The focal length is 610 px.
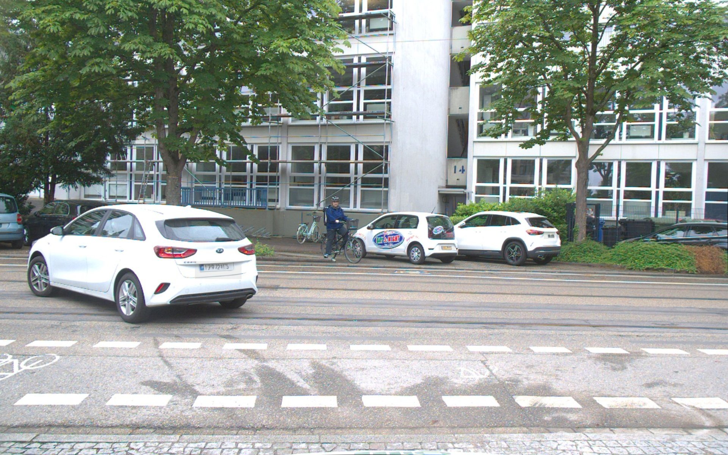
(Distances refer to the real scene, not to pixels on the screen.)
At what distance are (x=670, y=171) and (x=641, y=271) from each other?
17.3 m

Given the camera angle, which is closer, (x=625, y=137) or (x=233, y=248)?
(x=233, y=248)

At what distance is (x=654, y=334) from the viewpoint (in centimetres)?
820

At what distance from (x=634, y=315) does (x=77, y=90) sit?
59.7 feet

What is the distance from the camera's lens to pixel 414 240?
18011 millimetres

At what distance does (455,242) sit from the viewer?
18.4 meters

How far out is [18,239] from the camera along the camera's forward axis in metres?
17.7

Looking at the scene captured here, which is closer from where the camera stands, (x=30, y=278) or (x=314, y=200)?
(x=30, y=278)

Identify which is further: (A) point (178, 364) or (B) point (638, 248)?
(B) point (638, 248)

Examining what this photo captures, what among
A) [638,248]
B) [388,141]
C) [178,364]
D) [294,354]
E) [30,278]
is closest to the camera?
[178,364]

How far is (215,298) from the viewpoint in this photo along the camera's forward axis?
7706 mm

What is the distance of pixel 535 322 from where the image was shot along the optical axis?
8807 millimetres

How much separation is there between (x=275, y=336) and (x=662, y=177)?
92.2 ft

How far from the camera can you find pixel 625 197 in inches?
1231

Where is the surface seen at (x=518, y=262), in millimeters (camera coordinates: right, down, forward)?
(4481, 1129, 18498)

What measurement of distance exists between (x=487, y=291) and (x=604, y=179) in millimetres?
27297

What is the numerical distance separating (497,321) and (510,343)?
131 centimetres

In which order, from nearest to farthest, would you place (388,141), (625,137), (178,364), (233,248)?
(178,364) < (233,248) < (388,141) < (625,137)

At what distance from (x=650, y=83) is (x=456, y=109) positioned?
16195 mm

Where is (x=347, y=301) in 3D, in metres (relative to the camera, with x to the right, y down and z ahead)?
(-0.37, 1.22, 10.09)

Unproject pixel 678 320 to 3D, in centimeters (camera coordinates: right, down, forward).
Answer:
(471, 140, 933)

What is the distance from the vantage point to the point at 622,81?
60.3 feet

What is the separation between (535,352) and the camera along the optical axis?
7.01 meters
